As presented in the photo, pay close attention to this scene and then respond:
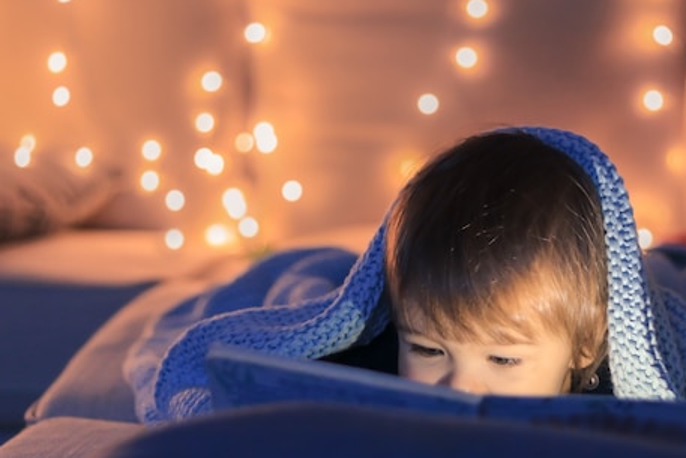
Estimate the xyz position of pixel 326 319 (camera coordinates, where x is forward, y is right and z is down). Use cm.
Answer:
(112, -2, 9)

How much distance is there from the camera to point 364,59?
81.9 inches

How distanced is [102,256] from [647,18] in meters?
1.00

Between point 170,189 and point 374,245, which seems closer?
point 374,245

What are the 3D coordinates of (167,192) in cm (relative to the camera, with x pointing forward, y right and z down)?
(222, -33, -7)

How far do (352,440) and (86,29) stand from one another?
1847 millimetres

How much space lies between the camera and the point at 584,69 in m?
2.00

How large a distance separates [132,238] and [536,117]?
0.75 metres

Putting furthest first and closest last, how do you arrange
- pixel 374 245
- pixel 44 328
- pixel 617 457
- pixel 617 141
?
1. pixel 617 141
2. pixel 44 328
3. pixel 374 245
4. pixel 617 457

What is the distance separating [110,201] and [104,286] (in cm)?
64

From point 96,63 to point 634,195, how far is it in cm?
103

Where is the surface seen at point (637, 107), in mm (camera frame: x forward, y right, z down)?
(1986, 503, -208)

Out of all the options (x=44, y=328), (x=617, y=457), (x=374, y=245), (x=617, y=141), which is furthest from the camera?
(x=617, y=141)

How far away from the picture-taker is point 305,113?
210 cm

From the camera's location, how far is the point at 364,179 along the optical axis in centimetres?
206

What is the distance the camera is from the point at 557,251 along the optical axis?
1.04 meters

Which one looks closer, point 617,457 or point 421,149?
point 617,457

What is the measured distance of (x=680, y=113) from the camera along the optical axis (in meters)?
2.01

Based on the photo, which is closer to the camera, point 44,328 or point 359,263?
point 359,263

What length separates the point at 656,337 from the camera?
1.08m

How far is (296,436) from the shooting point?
1.73 feet

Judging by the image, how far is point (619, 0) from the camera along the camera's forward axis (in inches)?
78.8

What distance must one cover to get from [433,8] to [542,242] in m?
1.11
